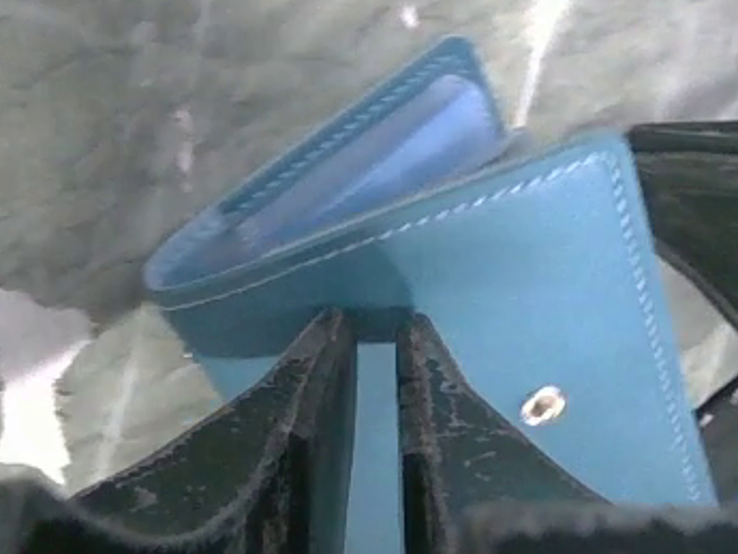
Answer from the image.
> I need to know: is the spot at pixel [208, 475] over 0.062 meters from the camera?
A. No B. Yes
B. Yes
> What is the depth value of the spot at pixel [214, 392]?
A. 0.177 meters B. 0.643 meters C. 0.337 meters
A. 0.177 meters
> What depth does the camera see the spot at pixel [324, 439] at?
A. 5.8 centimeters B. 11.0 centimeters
B. 11.0 centimeters
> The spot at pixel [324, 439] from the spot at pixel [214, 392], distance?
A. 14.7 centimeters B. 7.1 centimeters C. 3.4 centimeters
B. 7.1 centimeters
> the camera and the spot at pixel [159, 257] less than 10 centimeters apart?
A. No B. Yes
A. No
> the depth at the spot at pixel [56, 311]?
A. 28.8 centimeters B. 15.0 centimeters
B. 15.0 centimeters
